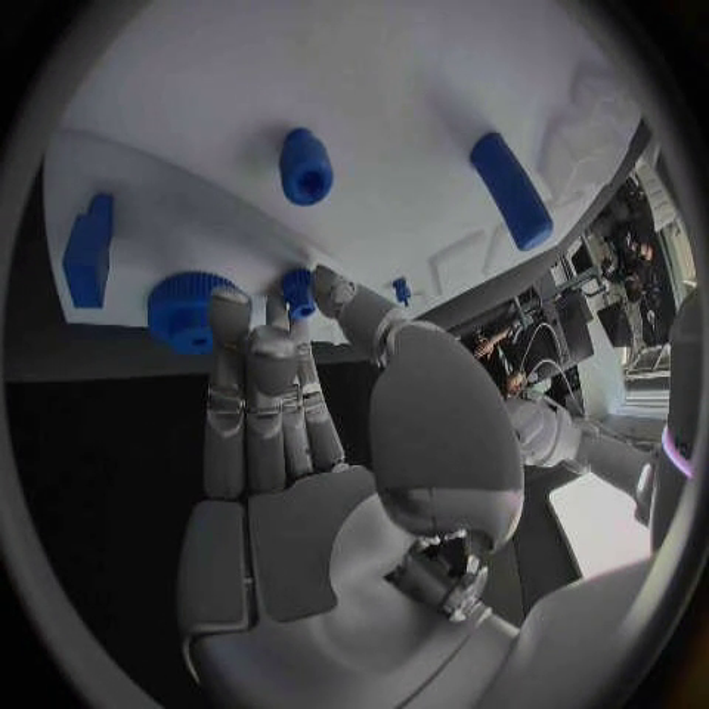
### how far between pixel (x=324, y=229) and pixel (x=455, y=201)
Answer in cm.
around 7.4cm

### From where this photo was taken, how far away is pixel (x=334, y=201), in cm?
around 7.4cm

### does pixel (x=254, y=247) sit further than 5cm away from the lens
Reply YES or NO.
YES

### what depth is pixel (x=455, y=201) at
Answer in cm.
around 8.9cm

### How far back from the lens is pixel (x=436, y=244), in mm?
around 135mm

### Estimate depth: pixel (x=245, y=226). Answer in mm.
around 73mm

